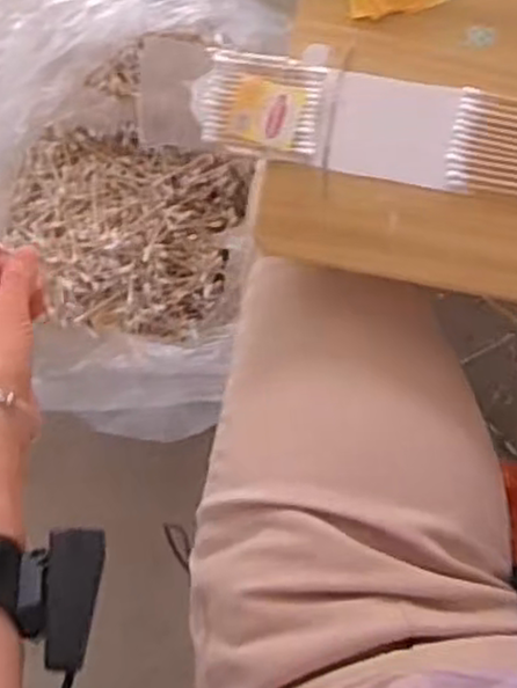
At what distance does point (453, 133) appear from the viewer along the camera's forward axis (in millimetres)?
470

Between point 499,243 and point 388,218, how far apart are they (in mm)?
62

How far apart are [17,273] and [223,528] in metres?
0.20

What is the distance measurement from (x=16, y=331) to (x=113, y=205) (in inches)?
15.04

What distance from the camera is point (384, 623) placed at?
17.77 inches

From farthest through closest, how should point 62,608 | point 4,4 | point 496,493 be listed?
point 4,4 → point 496,493 → point 62,608

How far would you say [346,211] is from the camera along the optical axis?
47.9 centimetres

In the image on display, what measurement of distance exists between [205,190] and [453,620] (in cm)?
53.3

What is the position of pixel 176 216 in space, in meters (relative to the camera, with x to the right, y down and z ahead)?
(-0.086, -0.135, 0.847)

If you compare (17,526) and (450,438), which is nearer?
(17,526)

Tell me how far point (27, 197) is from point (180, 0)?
25.9 cm

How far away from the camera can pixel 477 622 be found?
1.456 feet

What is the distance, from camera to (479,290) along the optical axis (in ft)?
1.54

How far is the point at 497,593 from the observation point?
17.80 inches

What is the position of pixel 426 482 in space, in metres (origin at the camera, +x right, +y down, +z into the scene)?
(0.100, 0.080, 0.514)

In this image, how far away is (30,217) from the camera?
83.6cm

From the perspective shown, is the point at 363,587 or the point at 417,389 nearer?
the point at 363,587

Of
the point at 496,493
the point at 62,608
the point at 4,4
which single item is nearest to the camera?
the point at 62,608

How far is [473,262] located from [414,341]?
0.08m

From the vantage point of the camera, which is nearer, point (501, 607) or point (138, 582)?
point (501, 607)

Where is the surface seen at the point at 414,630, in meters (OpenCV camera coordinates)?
(0.079, 0.143, 0.448)

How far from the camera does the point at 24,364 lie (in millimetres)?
479

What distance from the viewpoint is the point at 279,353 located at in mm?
534
